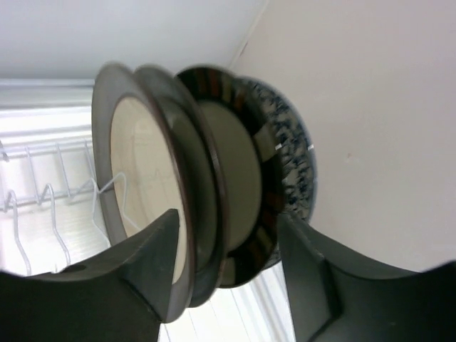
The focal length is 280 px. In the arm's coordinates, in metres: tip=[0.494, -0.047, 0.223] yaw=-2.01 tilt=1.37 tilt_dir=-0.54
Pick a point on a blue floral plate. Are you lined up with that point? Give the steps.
Blue floral plate: pixel (296, 149)
Spot straight below the gripper: (149, 277)
Gap right in the image: about 0.091 m
Gap up in the image: about 0.091 m
Image right, in the arm's axes = (cos(yaw), sin(yaw)) = (cos(-2.01), sin(-2.01)) = (-0.425, -0.905)
Image up, in the arm's axes = (-sin(yaw), cos(yaw)) = (0.905, -0.425)
Move = gap right * image right + gap up * image up = 0.091 * (-0.425, -0.905) + 0.091 * (0.905, -0.425) = (0.044, -0.121) m
Goal = tip + move = (0.494, -0.047) + (0.044, -0.121) = (0.538, -0.168) m
Length of the move = sqrt(0.044^2 + (-0.121)^2) = 0.129 m
Lined up (within 0.02 m)? 0.129 >= 0.02, so no
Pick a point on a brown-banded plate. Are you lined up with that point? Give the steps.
Brown-banded plate: pixel (137, 153)
Spot straight below the gripper: (149, 277)
Gap right in the image: about -0.045 m
Gap up in the image: about 0.080 m
Image right, in the arm's axes = (cos(yaw), sin(yaw)) = (cos(-2.01), sin(-2.01)) = (-0.425, -0.905)
Image up, in the arm's axes = (-sin(yaw), cos(yaw)) = (0.905, -0.425)
Move = gap right * image right + gap up * image up = -0.045 * (-0.425, -0.905) + 0.080 * (0.905, -0.425) = (0.092, 0.007) m
Goal = tip + move = (0.494, -0.047) + (0.092, 0.007) = (0.586, -0.040) m
Length of the move = sqrt(0.092^2 + 0.007^2) = 0.092 m
Lined up (within 0.02 m)? 0.092 >= 0.02, so no
